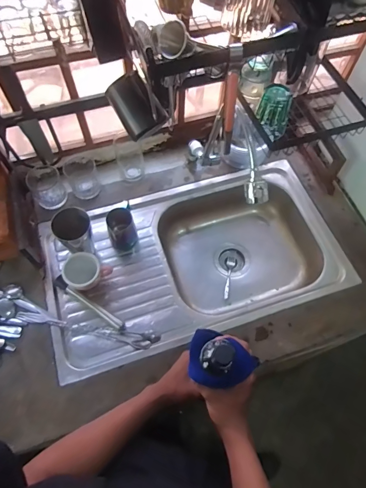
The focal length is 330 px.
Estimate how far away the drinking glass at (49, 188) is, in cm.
92.0
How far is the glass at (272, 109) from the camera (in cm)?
75.5
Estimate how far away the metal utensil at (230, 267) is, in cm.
98.4
